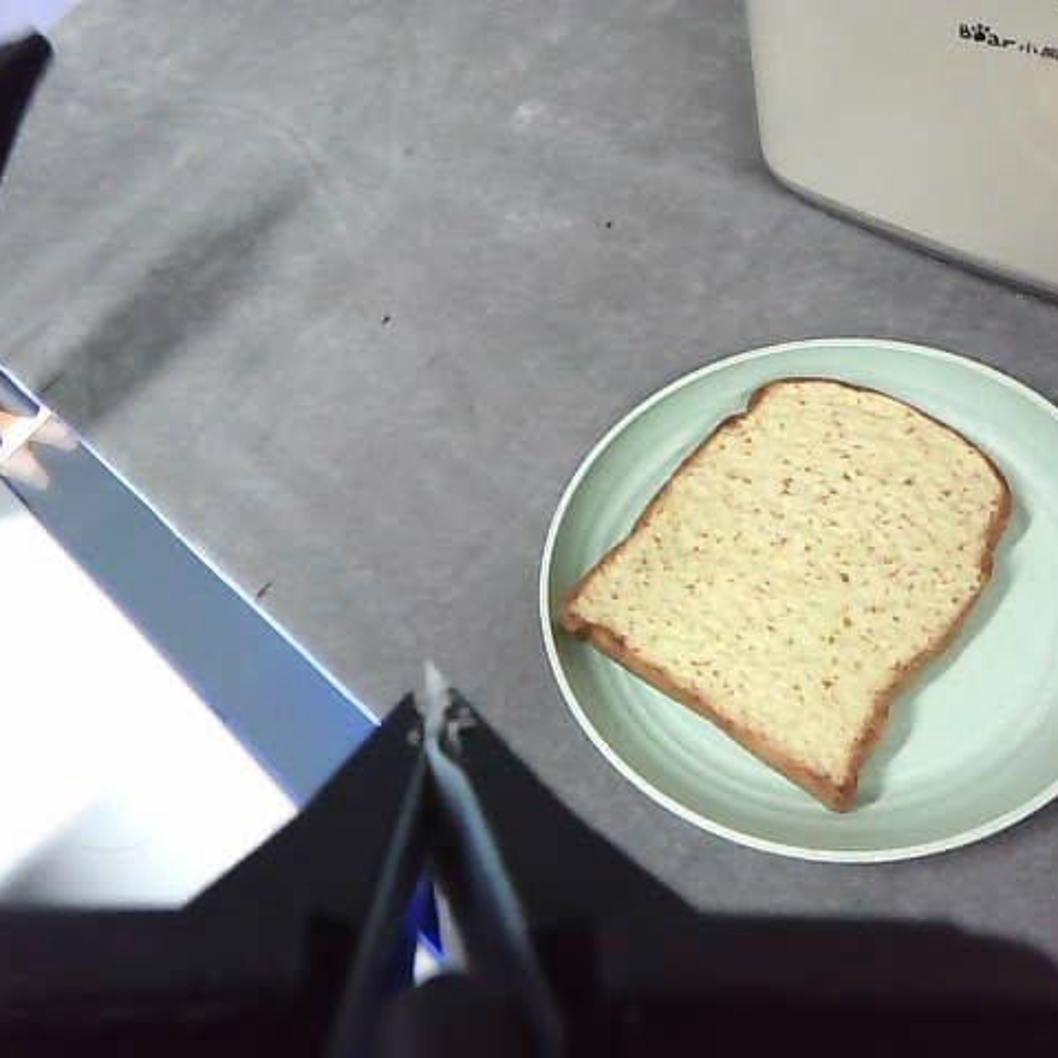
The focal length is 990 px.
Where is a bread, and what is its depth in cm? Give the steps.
Pixel: (810, 556)
Edge pixels: (699, 712), (907, 405)
Apparent size = √((907 − 699)² + (712 − 405)²) = 371 px
Real size ≈ 14.0 cm
Distance from the camera = focal length × real size / apparent size = 990 × 14.0 / 371 = 37.4 cm
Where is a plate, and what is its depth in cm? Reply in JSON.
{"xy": [1006, 717], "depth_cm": 32.8}
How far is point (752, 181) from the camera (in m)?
0.47
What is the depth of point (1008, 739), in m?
0.33
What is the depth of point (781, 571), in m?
0.35
